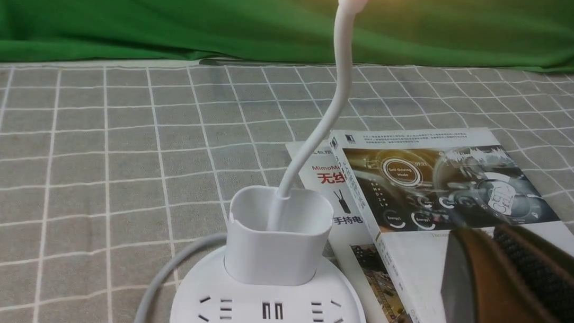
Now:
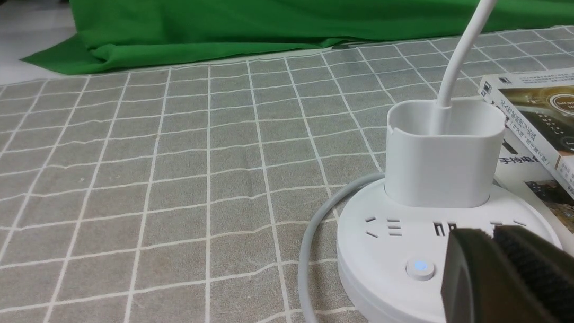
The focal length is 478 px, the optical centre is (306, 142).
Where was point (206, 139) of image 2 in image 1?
[46, 173]
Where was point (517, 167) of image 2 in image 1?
[346, 229]
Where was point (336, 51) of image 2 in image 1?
[203, 68]
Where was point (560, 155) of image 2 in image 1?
[380, 231]
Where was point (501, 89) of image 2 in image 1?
[344, 149]
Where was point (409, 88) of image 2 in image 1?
[269, 124]
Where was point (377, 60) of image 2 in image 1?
[242, 85]
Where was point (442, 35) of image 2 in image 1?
[308, 62]
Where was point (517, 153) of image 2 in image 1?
[349, 212]
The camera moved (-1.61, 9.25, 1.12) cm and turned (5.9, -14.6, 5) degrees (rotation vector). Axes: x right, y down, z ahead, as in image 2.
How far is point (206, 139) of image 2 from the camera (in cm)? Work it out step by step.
Same point in image 1: (46, 173)
Lens distortion: small
Corrected for the turn = (46, 173) rotated by (-5.9, 14.6, -5) degrees = (190, 234)
Parallax in y = 234 - 139 = 95 px
Pixels from centre = 234 - 142 = 92 px
Depth = (focal length * move down - pixels from centre * move ahead) / parallax = (478 * 9.25 - 92 * 1.12) / 95 = (4421.5 - 103.04) / 95 = 4318.46 / 95 = 45.5 cm
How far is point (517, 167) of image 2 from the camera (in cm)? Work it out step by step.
Same point in image 1: (346, 229)
Lens distortion: small
Corrected for the turn = (346, 229) rotated by (-5.9, 14.6, -5) degrees = (487, 278)
Parallax in y = 278 - 167 = 111 px
Pixels from centre = 278 - 142 = 136 px
Depth = (focal length * move down - pixels from centre * move ahead) / parallax = (478 * 9.25 - 136 * 1.12) / 111 = (4421.5 - 152.32) / 111 = 4269.18 / 111 = 38.5 cm
